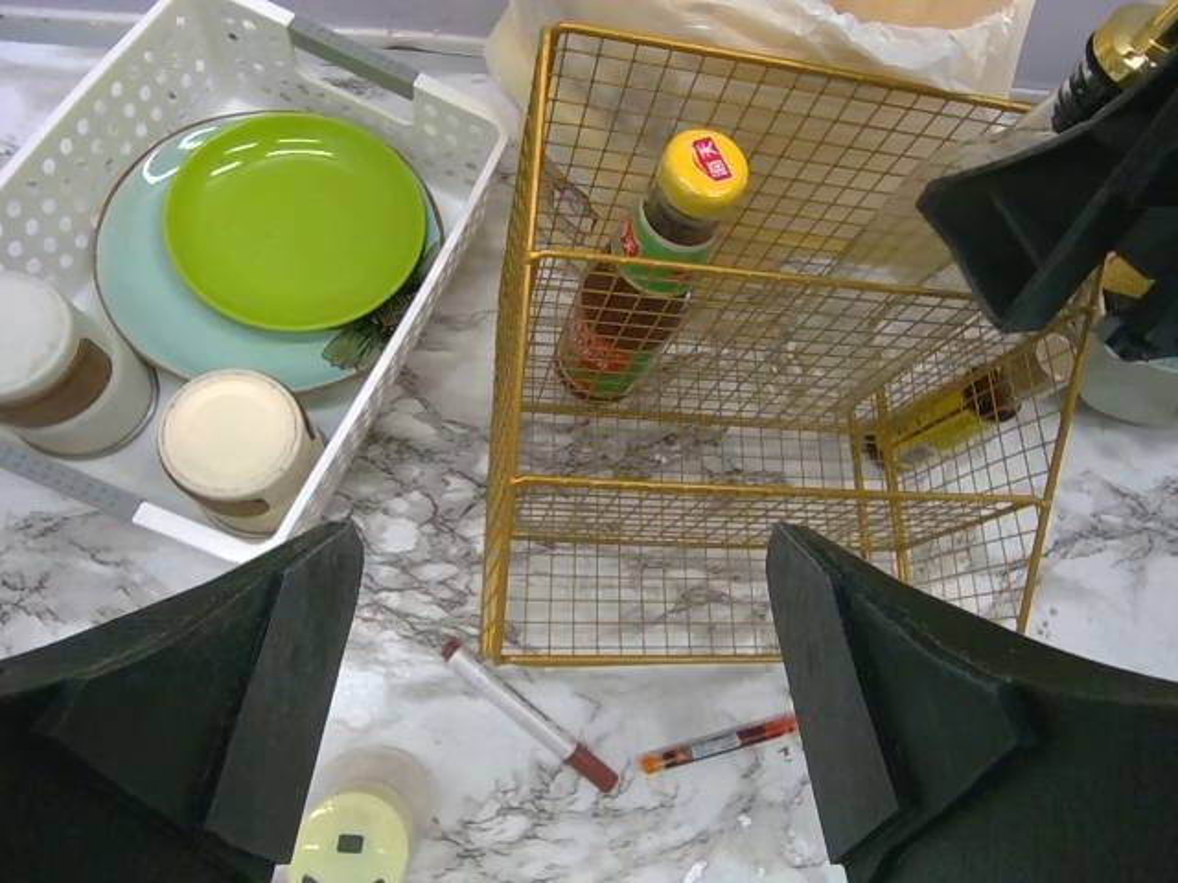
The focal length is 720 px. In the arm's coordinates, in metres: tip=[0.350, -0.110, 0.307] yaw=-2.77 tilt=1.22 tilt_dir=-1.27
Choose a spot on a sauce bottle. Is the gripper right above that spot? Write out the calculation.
Sauce bottle: pixel (628, 308)
Where the gripper would land: (496, 625)
Offset right in the image ≈ 0.051 m
Offset up in the image ≈ 0.139 m
Image right, in the arm's axes = (cos(yaw), sin(yaw)) = (cos(-2.77), sin(-2.77)) = (-0.932, -0.363)
Image up, in the arm's axes = (-sin(yaw), cos(yaw)) = (0.363, -0.932)
Move = offset right × image right + offset up × image up = 0.051 × (-0.932, -0.363) + 0.139 × (0.363, -0.932) = (0.003, -0.148) m
Goal = tip + move = (0.350, -0.110) + (0.003, -0.148) = (0.353, -0.258) m
Length of the move = √(0.003² + (-0.148)²) = 0.148 m
Lined up (within 0.02 m)? 0.148 ≥ 0.02, so no
